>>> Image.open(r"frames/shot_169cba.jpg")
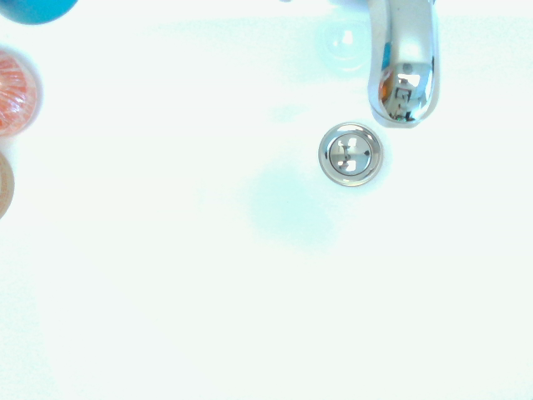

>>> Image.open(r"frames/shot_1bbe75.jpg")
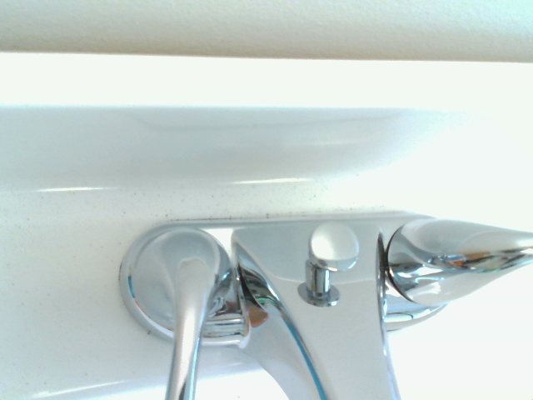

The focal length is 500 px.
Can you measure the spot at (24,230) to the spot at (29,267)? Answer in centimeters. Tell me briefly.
1.4 centimetres or so.
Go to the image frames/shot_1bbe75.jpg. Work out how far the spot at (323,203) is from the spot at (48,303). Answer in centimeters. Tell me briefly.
11.8 centimetres or so.
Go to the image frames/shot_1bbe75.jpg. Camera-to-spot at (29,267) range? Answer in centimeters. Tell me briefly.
Somewhere near 18.9 centimetres.
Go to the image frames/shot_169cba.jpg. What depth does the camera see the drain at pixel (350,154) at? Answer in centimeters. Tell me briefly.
Close to 50.2 centimetres.
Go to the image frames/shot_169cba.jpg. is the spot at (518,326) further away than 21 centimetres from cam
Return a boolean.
True
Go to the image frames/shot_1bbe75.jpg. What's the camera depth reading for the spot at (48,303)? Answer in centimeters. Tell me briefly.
18.9 centimetres.
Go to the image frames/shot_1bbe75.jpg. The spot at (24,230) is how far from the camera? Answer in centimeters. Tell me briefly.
19.1 centimetres from the camera.
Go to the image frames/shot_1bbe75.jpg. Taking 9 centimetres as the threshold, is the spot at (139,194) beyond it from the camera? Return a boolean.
True
